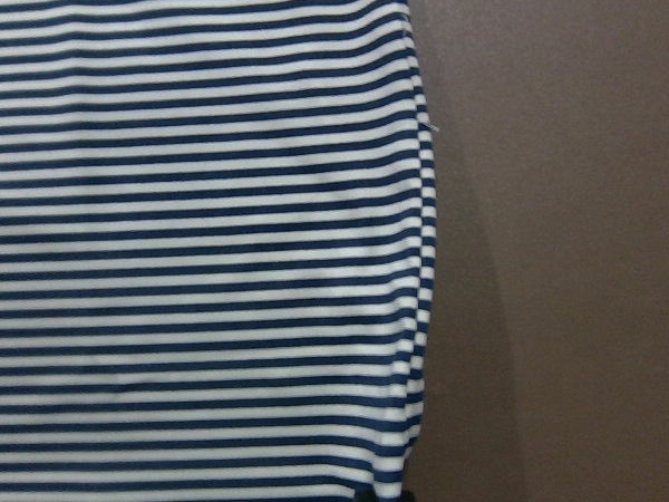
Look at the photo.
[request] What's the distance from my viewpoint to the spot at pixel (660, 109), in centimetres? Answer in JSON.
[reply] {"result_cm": 17.3}
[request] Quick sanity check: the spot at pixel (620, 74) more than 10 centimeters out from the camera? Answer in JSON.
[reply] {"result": true}
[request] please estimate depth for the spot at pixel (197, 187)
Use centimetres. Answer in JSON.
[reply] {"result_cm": 18.2}
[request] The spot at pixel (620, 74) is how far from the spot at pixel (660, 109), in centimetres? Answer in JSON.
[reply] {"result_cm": 1.8}
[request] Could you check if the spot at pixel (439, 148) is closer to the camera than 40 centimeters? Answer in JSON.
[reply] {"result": true}
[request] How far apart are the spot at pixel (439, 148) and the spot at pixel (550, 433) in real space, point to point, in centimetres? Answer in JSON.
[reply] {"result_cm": 10.0}
